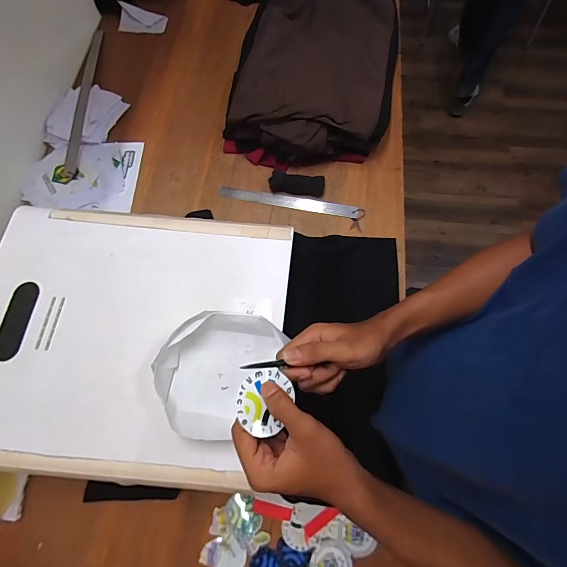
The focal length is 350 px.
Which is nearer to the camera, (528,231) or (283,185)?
(283,185)

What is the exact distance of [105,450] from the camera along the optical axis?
1.771 feet

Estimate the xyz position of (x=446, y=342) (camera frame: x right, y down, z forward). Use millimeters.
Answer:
(205, 71, 427)

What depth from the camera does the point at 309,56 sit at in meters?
0.771

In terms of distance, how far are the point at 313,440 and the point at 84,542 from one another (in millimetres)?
570

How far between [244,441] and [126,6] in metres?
1.229

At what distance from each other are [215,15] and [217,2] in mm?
69

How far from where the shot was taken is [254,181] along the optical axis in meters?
0.813

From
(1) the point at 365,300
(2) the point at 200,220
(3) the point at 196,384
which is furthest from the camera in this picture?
(1) the point at 365,300

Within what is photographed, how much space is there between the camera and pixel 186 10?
0.973 meters

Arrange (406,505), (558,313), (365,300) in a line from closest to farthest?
(558,313)
(406,505)
(365,300)

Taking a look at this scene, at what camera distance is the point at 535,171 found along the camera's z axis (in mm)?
1582

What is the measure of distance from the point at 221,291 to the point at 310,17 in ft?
2.338

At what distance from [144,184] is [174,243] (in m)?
0.330

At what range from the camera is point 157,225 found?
620mm

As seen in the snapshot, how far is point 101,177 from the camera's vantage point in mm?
852

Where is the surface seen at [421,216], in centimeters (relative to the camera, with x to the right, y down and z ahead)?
(66.8, -33.0, 158.4)

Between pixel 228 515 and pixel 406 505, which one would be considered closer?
pixel 406 505

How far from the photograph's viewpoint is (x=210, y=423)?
0.537 metres

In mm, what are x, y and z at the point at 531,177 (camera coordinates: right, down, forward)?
(1237, -533, 1576)

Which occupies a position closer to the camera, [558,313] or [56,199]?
[558,313]

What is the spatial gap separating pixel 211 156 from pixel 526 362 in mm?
768

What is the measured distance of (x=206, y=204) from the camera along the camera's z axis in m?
0.806
